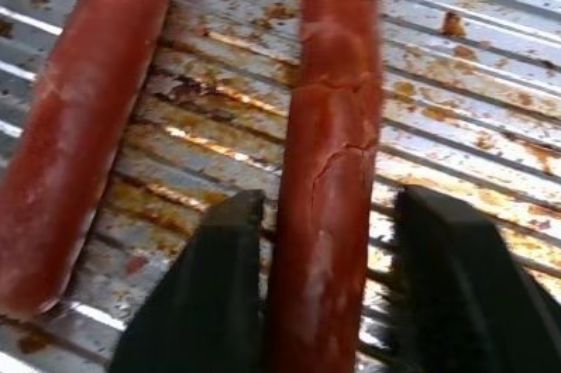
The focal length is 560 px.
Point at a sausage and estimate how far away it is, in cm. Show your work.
Pixel: (323, 175)
Edges: (280, 179), (371, 190)
Apparent size = √((371 − 280)² + (190 − 179)²) = 92 px
Real size ≈ 1.5 cm
Depth = focal length × real size ÷ apparent size = 560 × 1.5 ÷ 92 = 9.1 cm
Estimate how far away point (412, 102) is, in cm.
11.7
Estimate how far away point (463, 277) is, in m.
0.072
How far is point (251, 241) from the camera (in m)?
0.080
